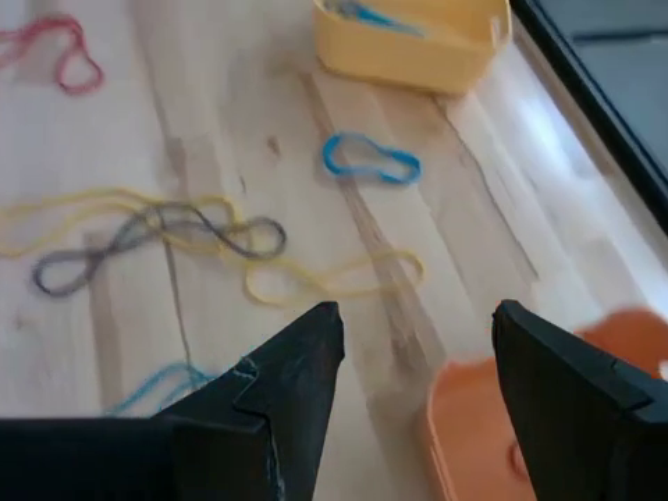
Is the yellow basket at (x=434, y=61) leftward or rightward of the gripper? Right
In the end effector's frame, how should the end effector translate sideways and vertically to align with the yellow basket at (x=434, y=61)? Right 29 millimeters; up 66 millimeters
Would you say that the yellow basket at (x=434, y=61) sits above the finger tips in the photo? Yes
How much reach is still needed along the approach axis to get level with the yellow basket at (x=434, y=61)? Around 278 millimeters
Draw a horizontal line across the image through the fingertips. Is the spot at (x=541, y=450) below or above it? Below
